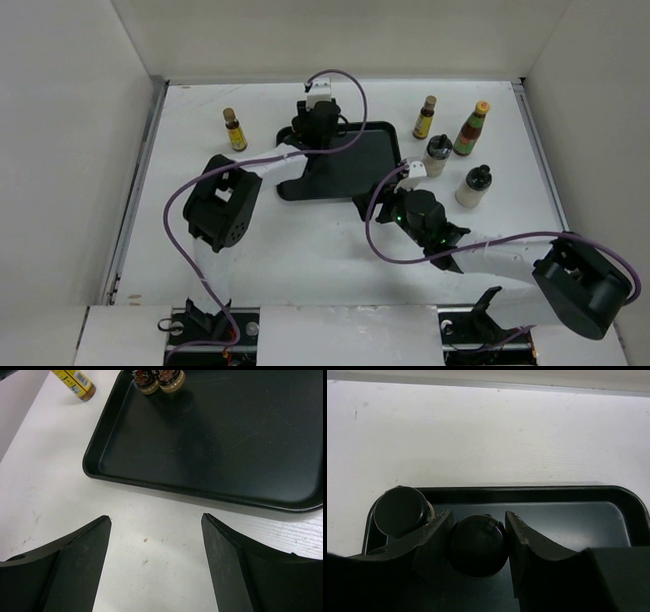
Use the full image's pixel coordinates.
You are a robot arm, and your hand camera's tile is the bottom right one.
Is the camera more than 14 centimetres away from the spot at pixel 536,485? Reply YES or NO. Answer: YES
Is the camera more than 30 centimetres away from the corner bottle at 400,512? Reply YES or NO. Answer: NO
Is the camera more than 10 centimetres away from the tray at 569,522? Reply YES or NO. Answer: YES
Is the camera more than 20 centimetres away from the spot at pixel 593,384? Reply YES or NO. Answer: YES
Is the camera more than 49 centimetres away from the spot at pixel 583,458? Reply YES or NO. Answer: NO
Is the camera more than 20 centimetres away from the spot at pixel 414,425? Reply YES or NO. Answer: YES
